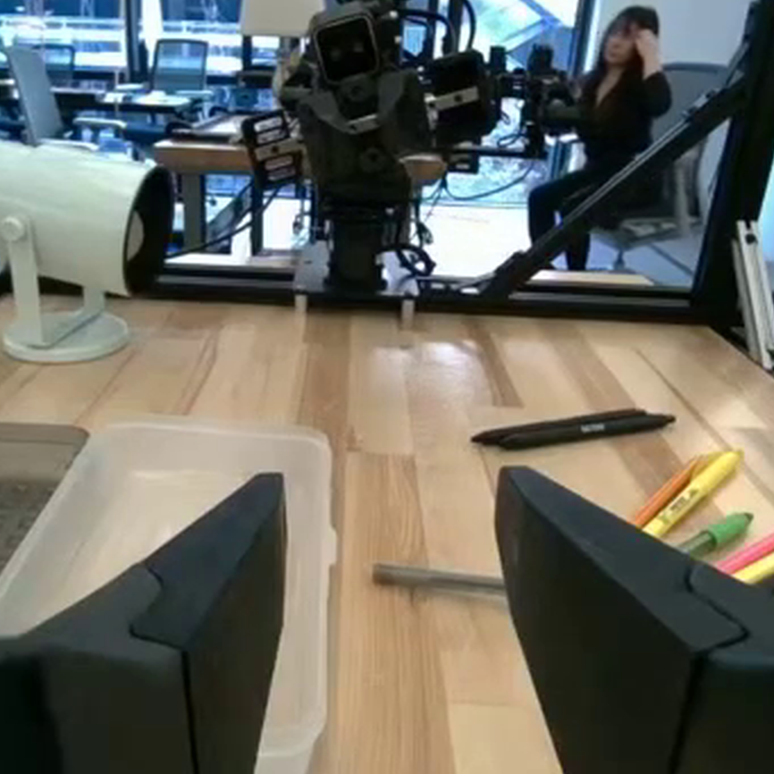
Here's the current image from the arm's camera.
Q: Annotating this image, I draw a line starting at the black pen located at (x=545, y=436) and ending at the gripper. Does it head right or left?
A: left
Q: Suppose a fan blew on the black pen located at (x=545, y=436) from the side that faces away from the centre of the picture. Which way would it get pushed, left or right?
A: left
